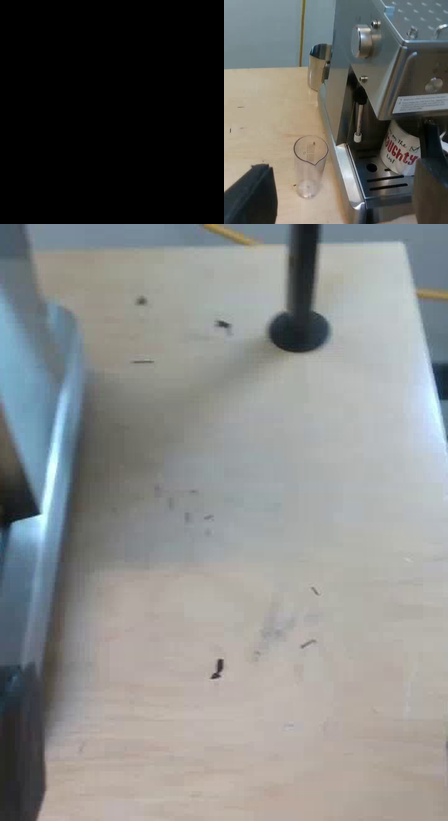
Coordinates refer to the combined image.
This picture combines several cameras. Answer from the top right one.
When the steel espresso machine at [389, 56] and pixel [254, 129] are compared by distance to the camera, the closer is the steel espresso machine at [389, 56].
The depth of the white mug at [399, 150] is 43.8 centimeters.
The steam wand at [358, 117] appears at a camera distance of 44.9 centimeters.
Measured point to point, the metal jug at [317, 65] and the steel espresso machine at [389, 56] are 37.7 centimeters apart.
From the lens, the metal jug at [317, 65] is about 64.0 centimeters away.
